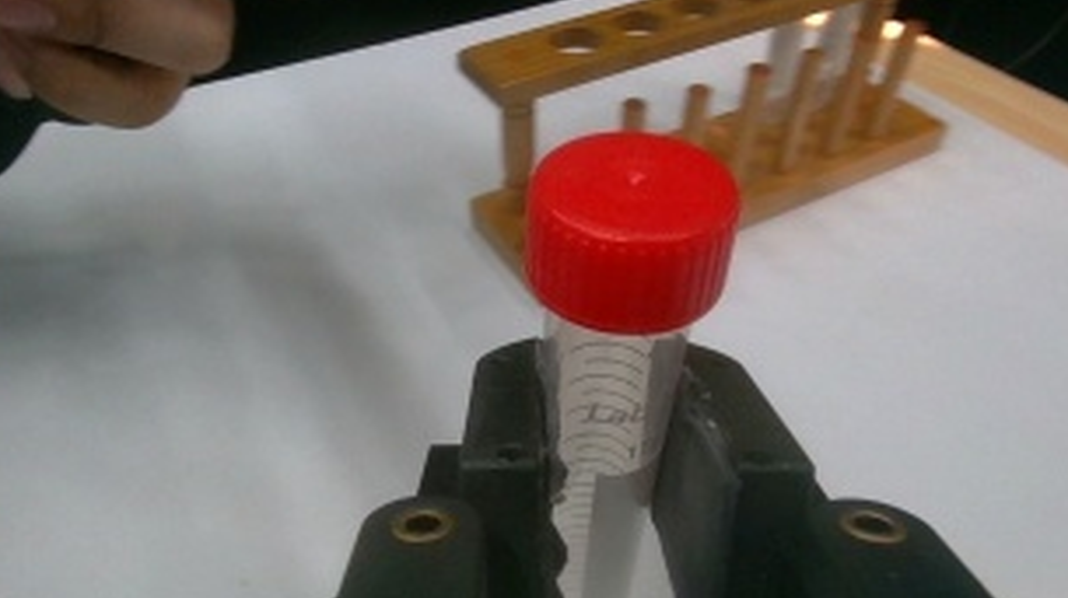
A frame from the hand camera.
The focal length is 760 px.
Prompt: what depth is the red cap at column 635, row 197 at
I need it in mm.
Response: 62 millimeters

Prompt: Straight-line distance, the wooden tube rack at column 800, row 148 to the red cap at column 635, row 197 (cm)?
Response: 34.0 centimeters

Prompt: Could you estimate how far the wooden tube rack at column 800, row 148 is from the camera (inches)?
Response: 14.4 inches

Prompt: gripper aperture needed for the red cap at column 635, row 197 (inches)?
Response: 0.6 inches

